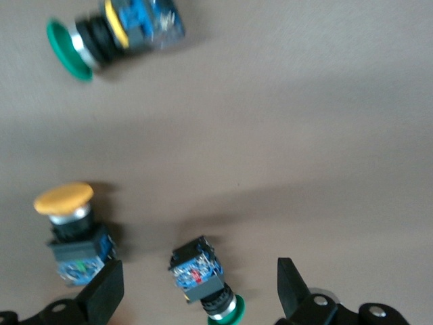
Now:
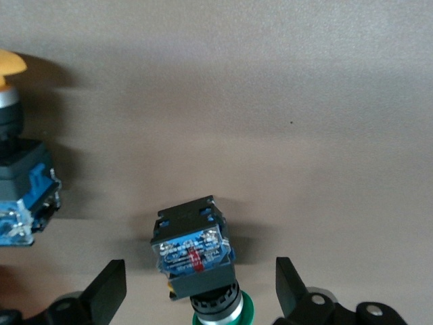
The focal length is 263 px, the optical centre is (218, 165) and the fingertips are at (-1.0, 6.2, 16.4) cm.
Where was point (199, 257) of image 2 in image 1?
[197, 274]
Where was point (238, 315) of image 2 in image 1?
[233, 309]
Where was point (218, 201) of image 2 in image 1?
[207, 238]
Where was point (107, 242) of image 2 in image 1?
[146, 275]
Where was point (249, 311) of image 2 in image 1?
[241, 305]
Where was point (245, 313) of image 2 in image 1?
[239, 307]
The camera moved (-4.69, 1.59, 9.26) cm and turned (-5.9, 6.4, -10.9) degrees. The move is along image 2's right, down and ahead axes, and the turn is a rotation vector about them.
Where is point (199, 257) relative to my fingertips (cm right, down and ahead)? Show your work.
Same point in image 1: (197, 274)
Lens distortion: small
With the camera's turn undone = (197, 274) rotated by (5.9, -6.4, 10.9) degrees = (151, 237)
Parallax in x = 151 - 199 = -48 px
Pixels from centre = 151 - 218 = -67 px
Depth = (focal length · move right - pixels from centre · move ahead) / parallax = (263 · (-4.69) - (-67) · 9.26) / (-48) = (-1233.47 - (-620.42)) / (-48) = -613.05 / (-48) = 12.8 cm
Right of the camera = (x - centre x) · depth / focal length = (199 - 218) · 12.8 / 263 = -0.9 cm
Down from the camera = (y - centre y) · depth / focal length = (257 - 165) · 12.8 / 263 = 4.5 cm
Offset = (right, down, depth) - fingertips = (-0.9, 4.5, 12.8) - (-1.0, 6.2, 16.4) = (0.1, -1.7, -3.6) cm
Between the fingers? no
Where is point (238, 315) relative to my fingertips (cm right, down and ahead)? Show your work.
Same point in image 1: (233, 309)
Lens distortion: small
With the camera's turn undone = (233, 309) rotated by (5.9, -6.4, 10.9) degrees = (180, 274)
Parallax in x = 180 - 238 = -58 px
Pixels from centre = 180 - 218 = -38 px
Depth = (focal length · move right - pixels from centre · move ahead) / parallax = (263 · (-4.69) - (-38) · 9.26) / (-58) = (-1233.47 - (-351.88)) / (-58) = -881.59 / (-58) = 15.2 cm
Right of the camera = (x - centre x) · depth / focal length = (238 - 218) · 15.2 / 263 = 1.2 cm
Down from the camera = (y - centre y) · depth / focal length = (315 - 165) · 15.2 / 263 = 8.7 cm
Offset = (right, down, depth) - fingertips = (1.2, 8.7, 15.2) - (-1.0, 6.2, 16.4) = (2.2, 2.5, -1.2) cm
Between the fingers? no
